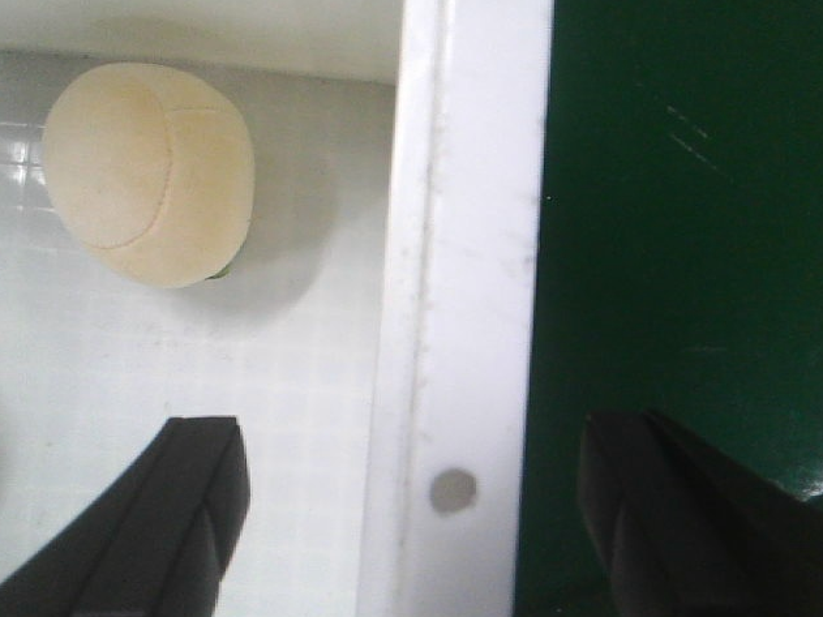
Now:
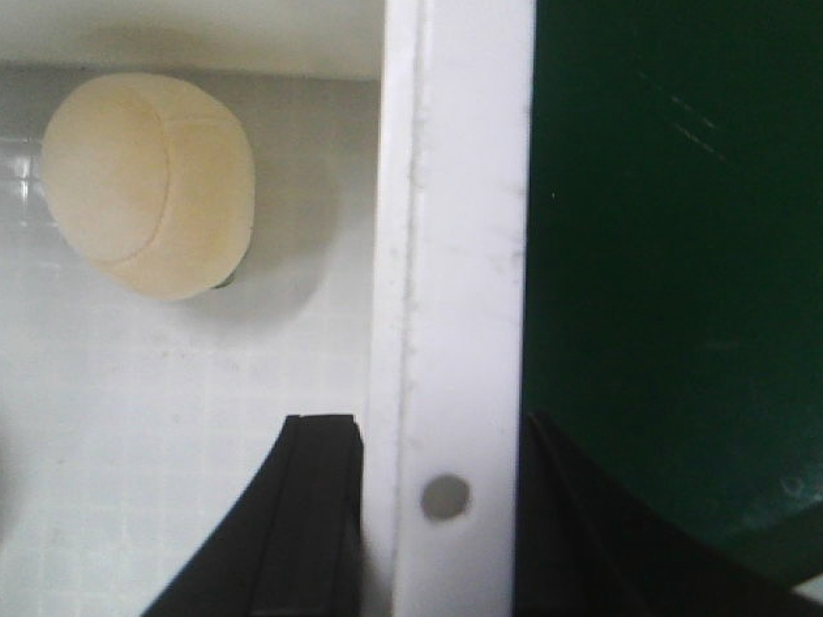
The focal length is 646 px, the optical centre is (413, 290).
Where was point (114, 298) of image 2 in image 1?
[108, 285]
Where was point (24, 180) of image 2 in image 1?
[21, 165]
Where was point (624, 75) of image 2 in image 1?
[622, 83]
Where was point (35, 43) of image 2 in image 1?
[40, 28]
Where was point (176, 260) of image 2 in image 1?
[174, 249]
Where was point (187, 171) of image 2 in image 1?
[187, 161]
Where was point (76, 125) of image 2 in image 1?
[78, 112]
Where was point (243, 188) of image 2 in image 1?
[242, 180]
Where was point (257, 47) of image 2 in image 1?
[261, 41]
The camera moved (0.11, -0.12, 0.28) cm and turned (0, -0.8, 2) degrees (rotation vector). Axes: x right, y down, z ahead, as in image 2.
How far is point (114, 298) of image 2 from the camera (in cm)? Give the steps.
Same point in image 1: (108, 285)
Lens distortion: small
With the camera's turn undone = (108, 285) rotated by (0, 0.8, -2) degrees = (119, 295)
Parallax in x = 119 - 114 = 5 px, too small to triangulate
Estimated depth ~ 27.5 cm
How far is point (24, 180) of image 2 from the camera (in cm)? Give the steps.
Same point in image 1: (21, 165)
Lens distortion: small
With the camera's turn undone = (21, 165) rotated by (0, 0.8, -2) degrees = (29, 180)
Parallax in x = 29 - 24 = 5 px, too small to triangulate
Estimated depth ~ 27.5 cm
